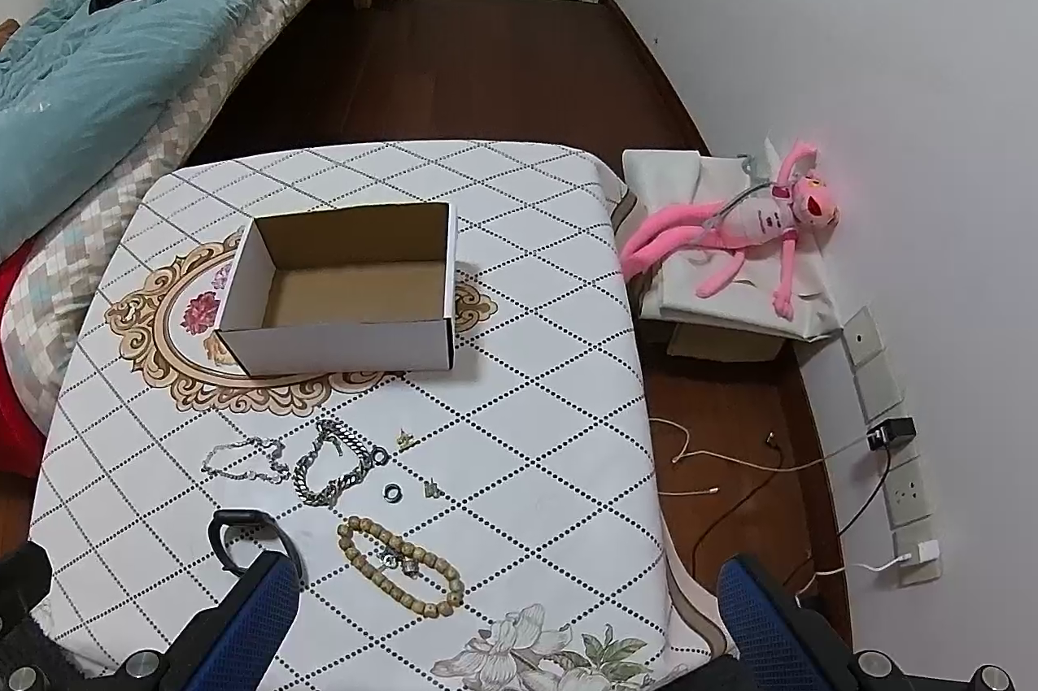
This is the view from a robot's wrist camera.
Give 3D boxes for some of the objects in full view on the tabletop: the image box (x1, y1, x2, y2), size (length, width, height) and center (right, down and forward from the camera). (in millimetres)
1. white cardboard box: [216, 202, 456, 377], [187, 138, 67], [-145, -49, 394] mm

